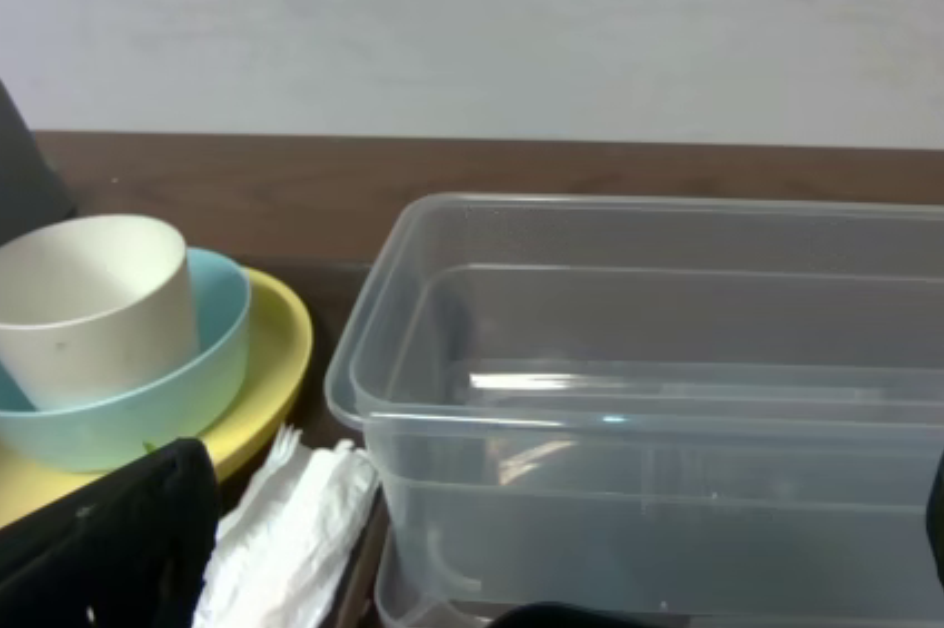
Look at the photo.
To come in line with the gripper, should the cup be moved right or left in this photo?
right

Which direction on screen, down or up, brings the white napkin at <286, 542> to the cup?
up

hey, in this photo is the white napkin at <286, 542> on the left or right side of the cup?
right

